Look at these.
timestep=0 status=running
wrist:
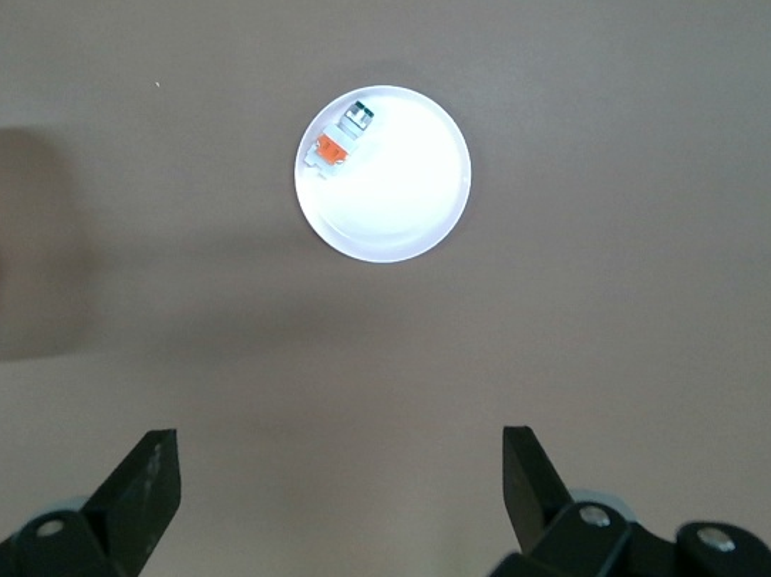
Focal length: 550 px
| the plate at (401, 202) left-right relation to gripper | right |
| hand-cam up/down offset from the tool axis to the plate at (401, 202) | up: 48 millimetres |
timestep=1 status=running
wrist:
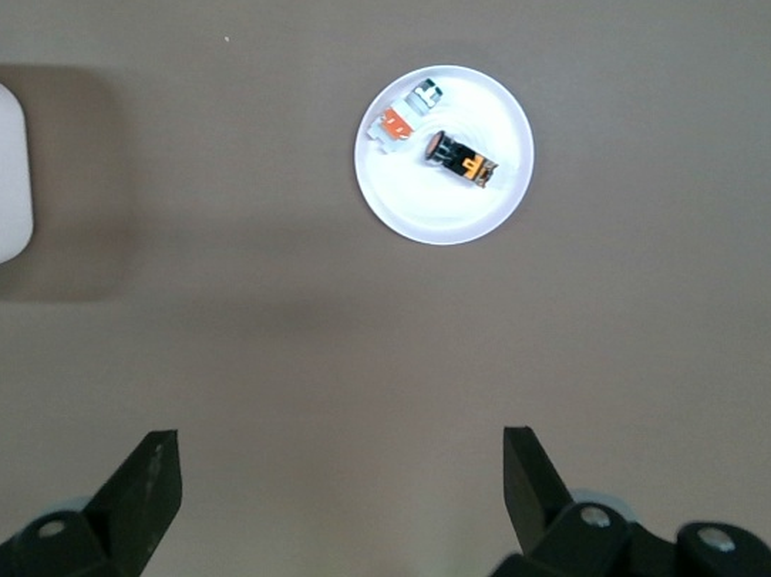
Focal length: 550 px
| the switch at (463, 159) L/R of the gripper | right |
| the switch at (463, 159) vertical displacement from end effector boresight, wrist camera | up: 93 millimetres |
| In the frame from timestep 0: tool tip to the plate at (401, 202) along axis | 440 millimetres |
